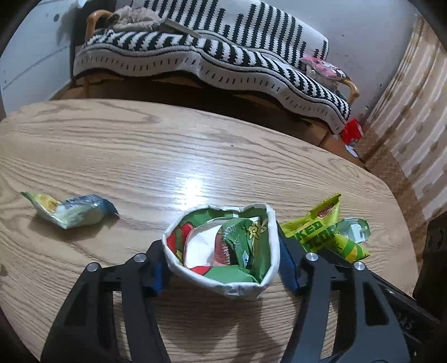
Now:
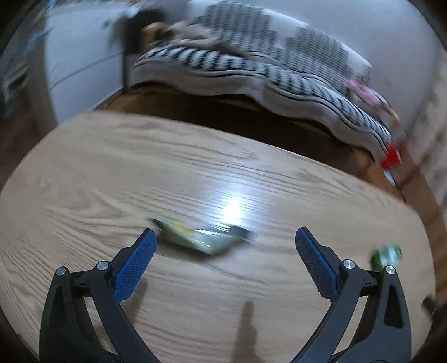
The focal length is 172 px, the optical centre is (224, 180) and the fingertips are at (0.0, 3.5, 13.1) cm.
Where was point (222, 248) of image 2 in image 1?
[77, 222]
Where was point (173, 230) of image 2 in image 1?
[38, 204]
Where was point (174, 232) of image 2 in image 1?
[39, 207]
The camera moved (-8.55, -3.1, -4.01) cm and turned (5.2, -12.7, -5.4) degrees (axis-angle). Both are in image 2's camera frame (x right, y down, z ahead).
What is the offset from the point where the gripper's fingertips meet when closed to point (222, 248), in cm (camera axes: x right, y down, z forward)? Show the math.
Same point in image 1: (77, 222)
Lens distortion: too large to triangulate
Estimated depth ≈ 15.8 cm
Right of the camera ≈ -0.2 cm
Down from the camera ≈ 6.6 cm
From the fingertips = (right, down, depth) - fingertips = (-0.2, 6.6, 15.8) - (0.0, 3.5, 13.1) = (-0.2, 3.1, 2.7) cm
Between the fingers? no
